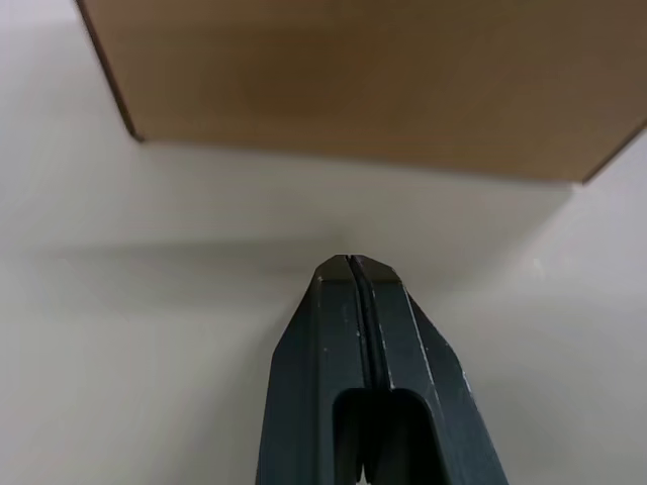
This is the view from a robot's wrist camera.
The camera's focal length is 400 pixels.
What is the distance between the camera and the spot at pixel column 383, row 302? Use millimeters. 69mm
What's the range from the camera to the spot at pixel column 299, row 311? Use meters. 0.075m
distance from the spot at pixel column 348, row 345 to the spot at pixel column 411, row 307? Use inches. 0.6in
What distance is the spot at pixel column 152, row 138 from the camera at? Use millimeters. 121mm
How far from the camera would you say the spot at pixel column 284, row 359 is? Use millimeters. 64mm
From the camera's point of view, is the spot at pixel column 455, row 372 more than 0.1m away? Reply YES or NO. NO
